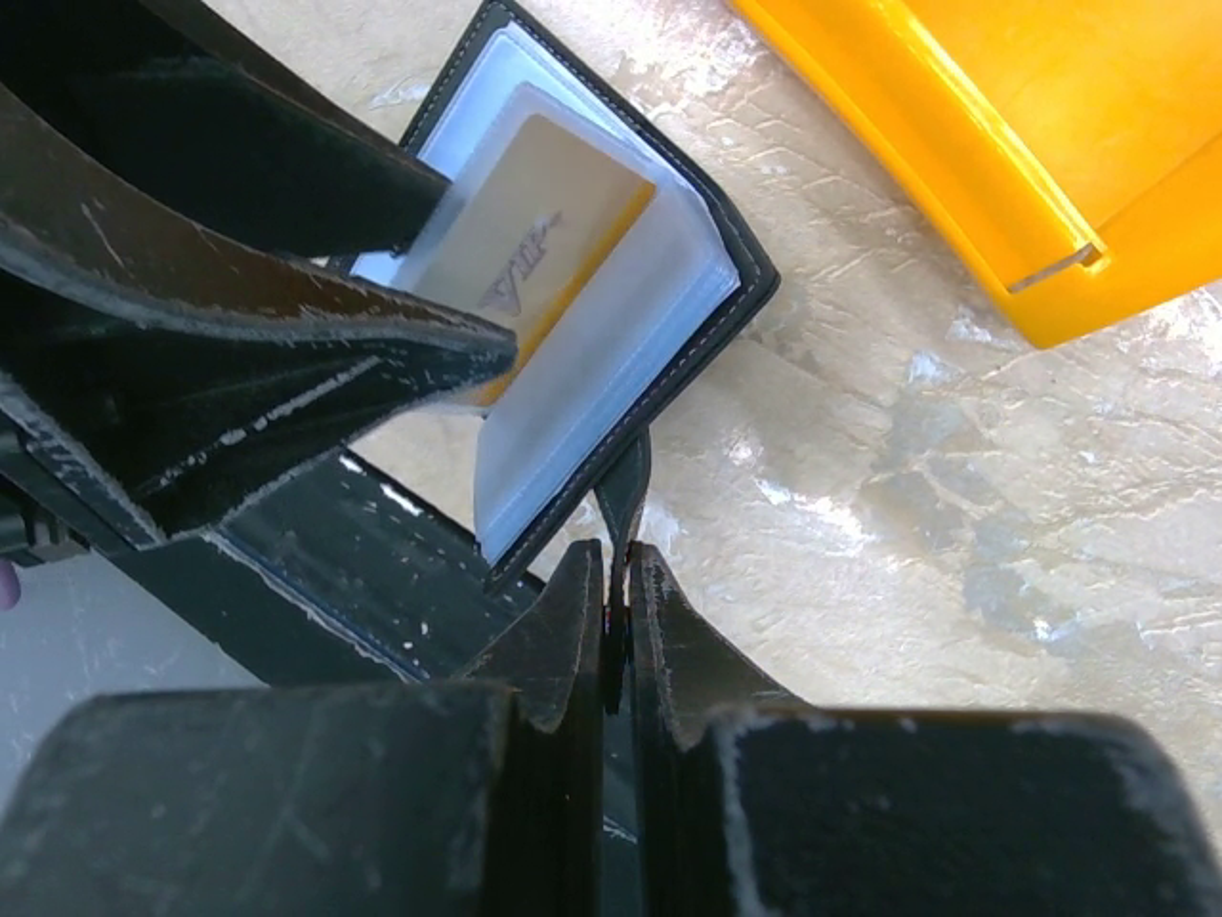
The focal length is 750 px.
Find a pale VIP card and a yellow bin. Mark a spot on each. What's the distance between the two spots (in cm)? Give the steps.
Pale VIP card: pixel (558, 201), depth ≈ 19.0 cm
Yellow bin: pixel (1051, 128), depth ≈ 17.5 cm
Gap in the image plane ≈ 11.8 cm
Depth gap = 19.0 - 17.5 = 1.5 cm
Distance = √(gap in the image plane² + depth gap²) = √(11.8² + 1.5²) = 11.9 cm
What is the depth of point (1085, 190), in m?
0.18
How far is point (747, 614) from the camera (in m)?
0.23
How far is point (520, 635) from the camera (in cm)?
9.6
